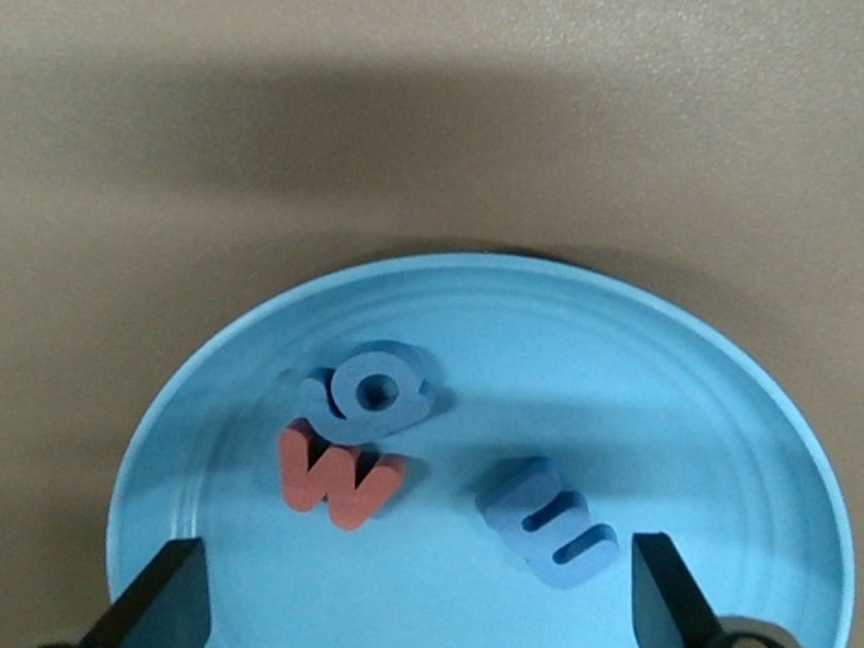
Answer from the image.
how far left or right do the fingers have to go to be in line with the blue plate seen at (x=400, y=622)
left 0.9 cm

How much approach distance remains between the fingertips and the blue plate seen at (x=400, y=622)?
(1) 2.1 cm
(2) 4.5 cm
(3) 21.0 cm
(4) 9.7 cm
(2)

In the eye-in-hand camera, how far vertically is the blue plate seen at (x=400, y=622) from the gripper's approach line?
(1) up 4.7 cm
(2) down 4.7 cm
(2)

